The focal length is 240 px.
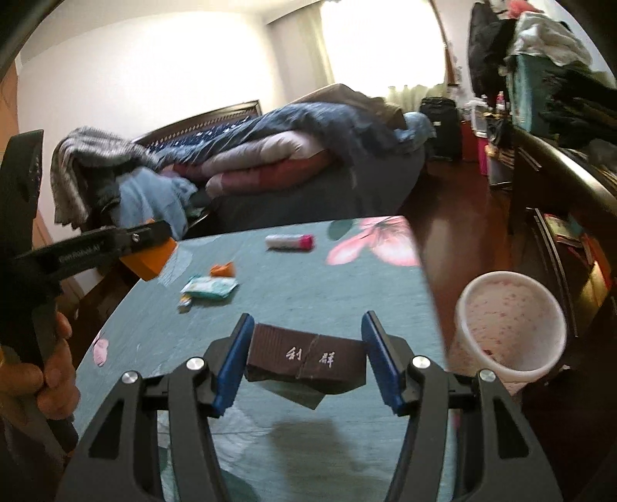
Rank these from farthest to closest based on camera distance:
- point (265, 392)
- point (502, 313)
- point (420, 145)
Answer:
1. point (420, 145)
2. point (502, 313)
3. point (265, 392)

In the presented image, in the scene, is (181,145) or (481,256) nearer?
(481,256)

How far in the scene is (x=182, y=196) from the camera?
0.828 metres

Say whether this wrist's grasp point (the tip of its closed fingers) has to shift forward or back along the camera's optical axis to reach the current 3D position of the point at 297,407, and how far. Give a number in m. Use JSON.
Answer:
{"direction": "forward", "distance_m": 0.055}

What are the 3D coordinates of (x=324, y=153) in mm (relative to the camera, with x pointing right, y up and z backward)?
(41, 283, -612)

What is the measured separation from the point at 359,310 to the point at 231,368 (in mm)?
209

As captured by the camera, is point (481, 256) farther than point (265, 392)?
Yes

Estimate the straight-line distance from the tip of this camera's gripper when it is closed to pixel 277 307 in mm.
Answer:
178

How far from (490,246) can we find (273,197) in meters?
1.155

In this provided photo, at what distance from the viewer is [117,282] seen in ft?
5.182

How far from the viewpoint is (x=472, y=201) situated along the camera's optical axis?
143.1 cm

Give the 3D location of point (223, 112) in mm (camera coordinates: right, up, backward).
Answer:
(-1013, 1703, -2295)

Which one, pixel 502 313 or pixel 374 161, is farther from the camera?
pixel 374 161

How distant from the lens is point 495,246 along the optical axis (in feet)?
3.304

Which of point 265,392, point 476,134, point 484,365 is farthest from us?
point 476,134

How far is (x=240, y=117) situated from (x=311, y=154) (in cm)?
255.1

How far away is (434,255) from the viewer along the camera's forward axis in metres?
1.099

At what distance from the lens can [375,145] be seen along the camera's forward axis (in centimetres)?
79.3

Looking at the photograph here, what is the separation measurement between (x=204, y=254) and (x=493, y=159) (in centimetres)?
210.2

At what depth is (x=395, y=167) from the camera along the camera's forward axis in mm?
1044

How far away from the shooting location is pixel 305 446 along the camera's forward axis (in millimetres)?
151

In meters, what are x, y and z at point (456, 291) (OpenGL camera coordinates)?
(0.629, -0.151, -0.874)

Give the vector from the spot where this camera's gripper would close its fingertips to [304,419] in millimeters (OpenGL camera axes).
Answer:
(-5, -106, -44)

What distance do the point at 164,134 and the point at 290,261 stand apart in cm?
235.5

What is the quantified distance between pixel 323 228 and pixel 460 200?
5.100 feet

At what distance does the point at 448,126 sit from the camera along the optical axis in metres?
1.956

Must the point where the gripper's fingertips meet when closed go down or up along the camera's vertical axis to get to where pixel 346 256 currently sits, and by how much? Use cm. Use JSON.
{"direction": "up", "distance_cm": 3.6}
